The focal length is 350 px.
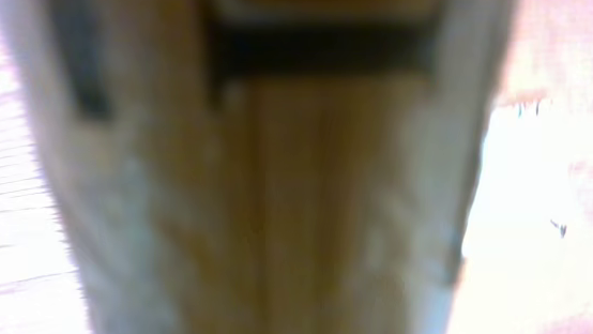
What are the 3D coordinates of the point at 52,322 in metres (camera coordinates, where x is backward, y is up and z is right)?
(-0.316, -0.142, -0.222)

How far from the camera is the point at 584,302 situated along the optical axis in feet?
1.39

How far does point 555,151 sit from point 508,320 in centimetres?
20.8

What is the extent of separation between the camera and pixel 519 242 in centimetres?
40.3

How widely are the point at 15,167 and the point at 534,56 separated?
55.7 cm

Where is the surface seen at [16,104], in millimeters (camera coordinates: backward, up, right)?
(-310, 56, -251)

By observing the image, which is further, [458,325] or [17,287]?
[458,325]

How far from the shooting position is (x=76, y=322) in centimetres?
31.9

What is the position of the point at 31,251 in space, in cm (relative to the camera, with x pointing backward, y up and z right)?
(-31.2, -7.6, -23.9)

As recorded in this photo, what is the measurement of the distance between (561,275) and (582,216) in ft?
0.25

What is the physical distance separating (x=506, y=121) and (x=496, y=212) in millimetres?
106

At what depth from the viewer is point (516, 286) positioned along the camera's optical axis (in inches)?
15.90

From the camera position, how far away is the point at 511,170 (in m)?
0.40

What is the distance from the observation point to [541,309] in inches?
16.20

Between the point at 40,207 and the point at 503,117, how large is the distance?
48.8 centimetres

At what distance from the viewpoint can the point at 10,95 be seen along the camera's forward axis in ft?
1.01

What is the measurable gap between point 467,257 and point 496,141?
136 mm

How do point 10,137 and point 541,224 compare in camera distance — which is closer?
point 10,137

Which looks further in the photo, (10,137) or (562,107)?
(562,107)

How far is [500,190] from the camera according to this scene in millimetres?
396

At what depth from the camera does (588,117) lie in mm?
419
